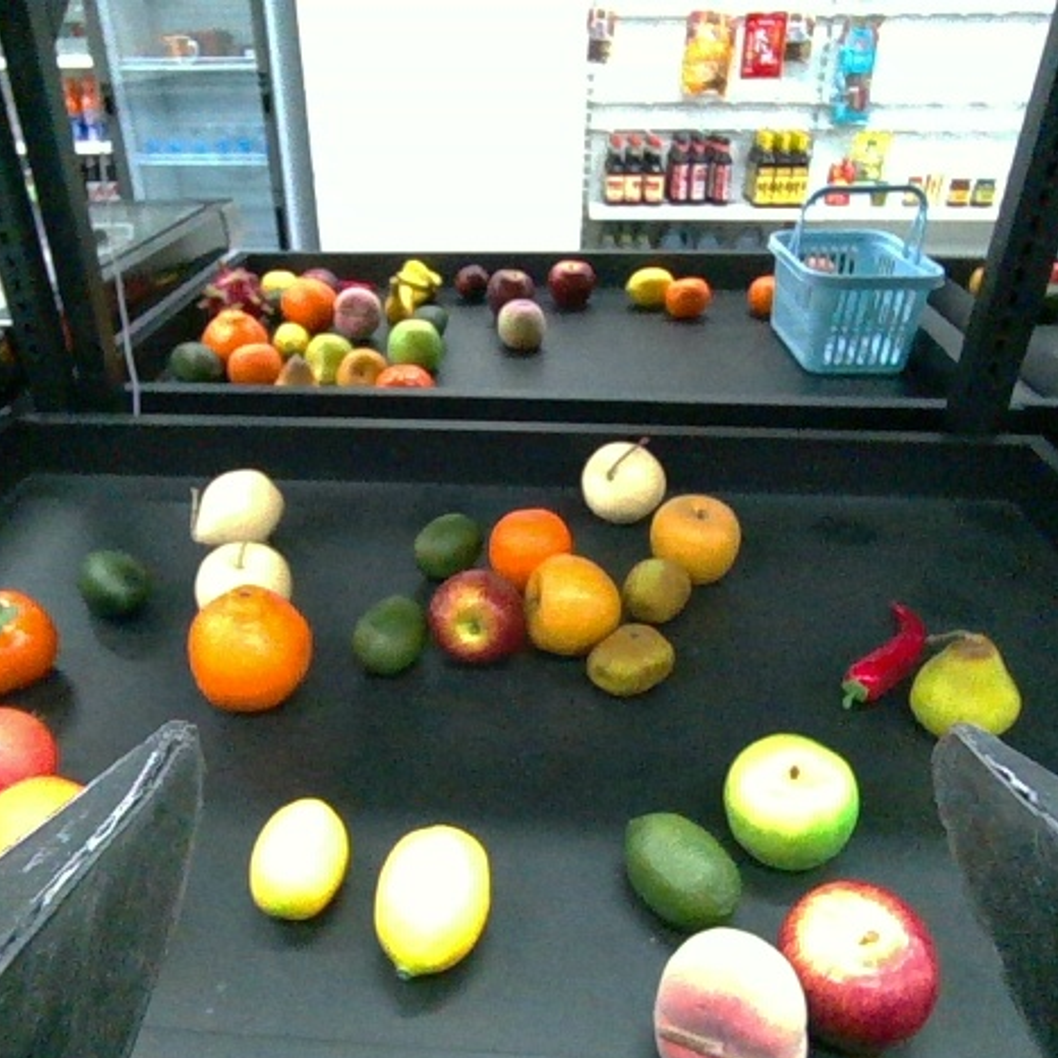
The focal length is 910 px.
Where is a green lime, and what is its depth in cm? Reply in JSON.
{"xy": [680, 871], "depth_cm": 53.5}
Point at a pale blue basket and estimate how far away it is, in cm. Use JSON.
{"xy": [852, 288], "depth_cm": 119.9}
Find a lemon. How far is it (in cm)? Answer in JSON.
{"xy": [302, 848], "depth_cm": 55.6}
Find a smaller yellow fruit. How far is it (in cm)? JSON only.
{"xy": [646, 288], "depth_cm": 150.3}
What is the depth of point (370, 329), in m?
1.440
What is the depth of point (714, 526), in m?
0.837
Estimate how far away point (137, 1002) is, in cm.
8.5
